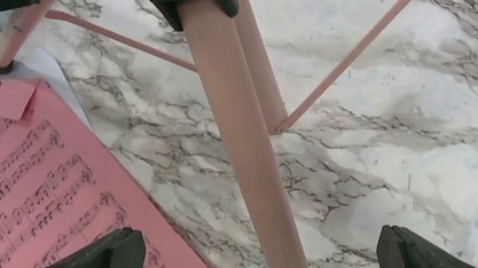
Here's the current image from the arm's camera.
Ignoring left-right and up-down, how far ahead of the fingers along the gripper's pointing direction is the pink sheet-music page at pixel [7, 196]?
13.3 centimetres or so.
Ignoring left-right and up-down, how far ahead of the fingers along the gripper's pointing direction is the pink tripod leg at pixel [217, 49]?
1.7 centimetres or so.
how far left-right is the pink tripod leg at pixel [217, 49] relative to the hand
Estimate: 0.9 centimetres left.
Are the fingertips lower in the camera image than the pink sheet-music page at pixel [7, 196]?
Yes.
